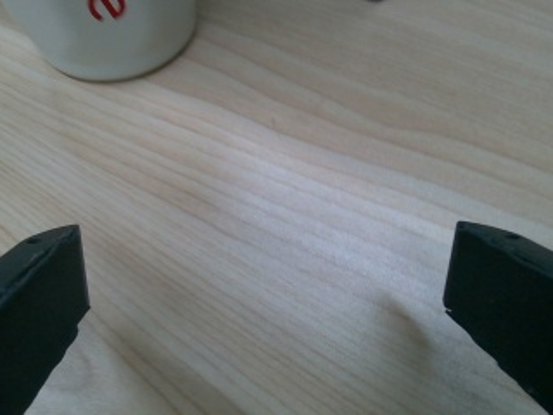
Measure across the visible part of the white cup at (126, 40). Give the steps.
Real size ≈ 5.8 cm
Opposite edges: (33, 40), (187, 40)
Size in pixels = 187 − 33 = 154 px
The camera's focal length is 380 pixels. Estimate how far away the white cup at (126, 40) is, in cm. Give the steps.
Distance = focal length × real size ÷ size in pixels = 380 × 5.8 ÷ 154 = 14.3 cm
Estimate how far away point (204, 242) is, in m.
0.117
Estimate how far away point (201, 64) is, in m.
0.155
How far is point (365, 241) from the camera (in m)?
0.117
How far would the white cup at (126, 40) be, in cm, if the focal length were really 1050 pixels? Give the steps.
Distance = focal length × real size ÷ size in pixels = 1050 × 5.8 ÷ 154 = 39.5 cm
